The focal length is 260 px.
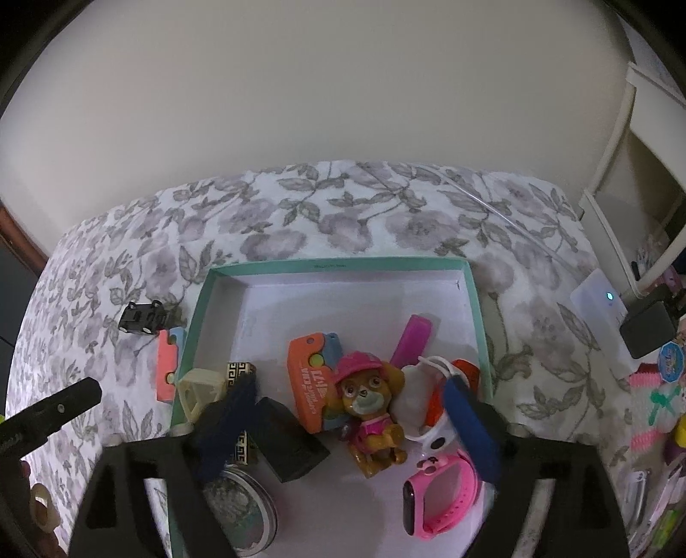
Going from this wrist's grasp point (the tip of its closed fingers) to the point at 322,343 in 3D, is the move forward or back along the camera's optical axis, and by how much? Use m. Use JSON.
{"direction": "forward", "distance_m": 0.055}

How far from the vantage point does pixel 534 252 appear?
232 mm

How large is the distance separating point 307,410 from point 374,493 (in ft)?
0.25

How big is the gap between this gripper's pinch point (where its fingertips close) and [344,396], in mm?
25

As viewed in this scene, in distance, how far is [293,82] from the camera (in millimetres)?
243

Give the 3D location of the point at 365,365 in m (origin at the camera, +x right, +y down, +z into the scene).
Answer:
(0.010, 0.034, 0.143)

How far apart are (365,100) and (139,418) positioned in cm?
44.3

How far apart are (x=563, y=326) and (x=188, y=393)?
332mm

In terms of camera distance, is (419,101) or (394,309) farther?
(419,101)

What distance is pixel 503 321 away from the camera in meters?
0.20

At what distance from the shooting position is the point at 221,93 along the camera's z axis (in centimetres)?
24.9

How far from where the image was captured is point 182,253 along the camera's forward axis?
268mm

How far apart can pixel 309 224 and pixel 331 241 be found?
0.04 meters

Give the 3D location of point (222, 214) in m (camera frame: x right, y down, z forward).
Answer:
(-0.162, -0.114, 0.302)

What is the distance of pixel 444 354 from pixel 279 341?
13.2cm

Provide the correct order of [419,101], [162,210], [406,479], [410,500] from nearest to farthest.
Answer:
[410,500]
[406,479]
[419,101]
[162,210]

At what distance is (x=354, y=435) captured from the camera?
147 millimetres

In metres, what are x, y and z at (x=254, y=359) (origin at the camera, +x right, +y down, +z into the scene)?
(-0.076, 0.047, 0.205)

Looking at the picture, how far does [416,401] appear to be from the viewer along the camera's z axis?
0.16m

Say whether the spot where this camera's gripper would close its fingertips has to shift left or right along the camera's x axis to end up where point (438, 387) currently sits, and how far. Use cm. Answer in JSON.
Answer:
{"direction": "right", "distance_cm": 6.1}

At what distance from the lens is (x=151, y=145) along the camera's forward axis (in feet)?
1.00

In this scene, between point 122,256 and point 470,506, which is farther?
point 122,256

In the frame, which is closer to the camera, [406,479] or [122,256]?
[406,479]

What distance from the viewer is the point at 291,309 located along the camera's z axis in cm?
22.3

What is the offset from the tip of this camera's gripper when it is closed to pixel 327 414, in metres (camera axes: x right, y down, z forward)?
(-0.014, 0.035, 0.030)

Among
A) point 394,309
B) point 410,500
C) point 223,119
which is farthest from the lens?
point 223,119

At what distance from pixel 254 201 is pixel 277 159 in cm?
9.0
